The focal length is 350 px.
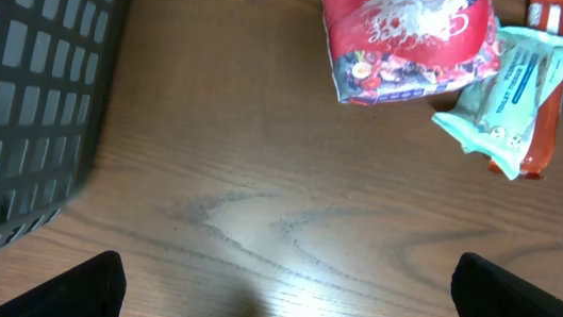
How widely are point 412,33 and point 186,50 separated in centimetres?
21.0

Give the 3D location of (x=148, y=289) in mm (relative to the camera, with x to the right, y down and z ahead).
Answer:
(-138, 136, 361)

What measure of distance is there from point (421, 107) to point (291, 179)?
144 mm

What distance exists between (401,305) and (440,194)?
0.387 feet

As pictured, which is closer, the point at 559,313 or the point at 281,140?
the point at 559,313

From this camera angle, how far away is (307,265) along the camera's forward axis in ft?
1.143

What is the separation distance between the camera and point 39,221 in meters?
0.289

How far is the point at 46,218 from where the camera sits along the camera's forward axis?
295 millimetres

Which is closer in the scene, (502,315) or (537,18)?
(502,315)

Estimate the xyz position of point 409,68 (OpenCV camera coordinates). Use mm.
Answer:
(102, -72, 273)

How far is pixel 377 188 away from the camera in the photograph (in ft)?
1.109

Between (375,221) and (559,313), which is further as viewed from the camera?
(375,221)

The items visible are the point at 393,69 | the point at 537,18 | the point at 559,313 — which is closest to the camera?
the point at 559,313

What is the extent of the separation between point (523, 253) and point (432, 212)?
0.097m

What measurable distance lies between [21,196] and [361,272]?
0.972 feet

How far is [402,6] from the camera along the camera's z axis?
0.263 metres

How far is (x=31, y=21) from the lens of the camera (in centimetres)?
21.1

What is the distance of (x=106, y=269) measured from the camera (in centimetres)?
9.3

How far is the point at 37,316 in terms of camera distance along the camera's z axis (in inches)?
2.68

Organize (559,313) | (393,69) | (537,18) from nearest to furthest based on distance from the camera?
(559,313), (393,69), (537,18)

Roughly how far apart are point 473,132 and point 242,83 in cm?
21.3

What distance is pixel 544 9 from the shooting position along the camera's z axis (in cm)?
29.9

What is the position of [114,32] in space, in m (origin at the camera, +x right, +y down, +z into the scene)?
(-0.156, -0.118, 0.321)
